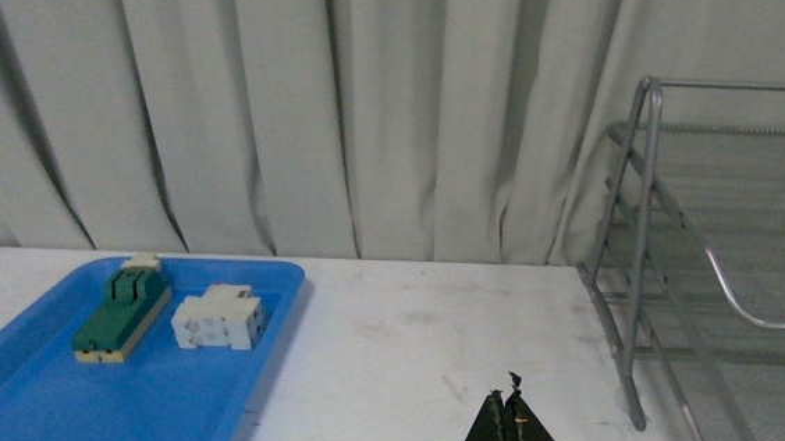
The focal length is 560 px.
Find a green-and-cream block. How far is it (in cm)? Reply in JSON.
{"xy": [119, 319], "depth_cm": 55.1}
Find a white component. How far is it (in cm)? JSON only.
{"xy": [216, 320], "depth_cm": 54.3}
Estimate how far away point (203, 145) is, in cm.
62.2
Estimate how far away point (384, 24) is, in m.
0.543
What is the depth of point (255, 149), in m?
0.633
